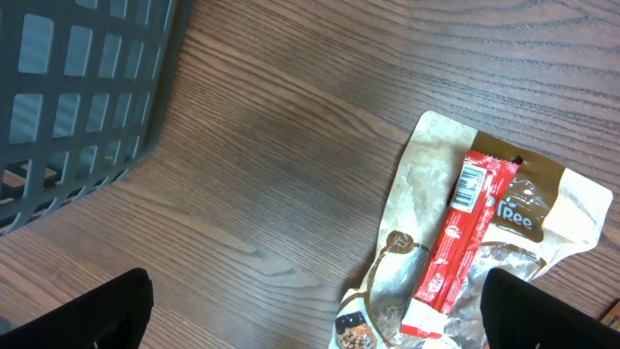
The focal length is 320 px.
Input: If one sentence says the snack bag located at column 545, row 226 is not left of centre and another says the snack bag located at column 545, row 226 is not right of centre, which sentence is correct, the first or the second?
1: the first
2: the second
Output: 1
Input: Which side edge, left or right, would the snack bag located at column 545, row 226 leave the frame through if it took the shortest horizontal path out?
1: left
2: right
Output: 2
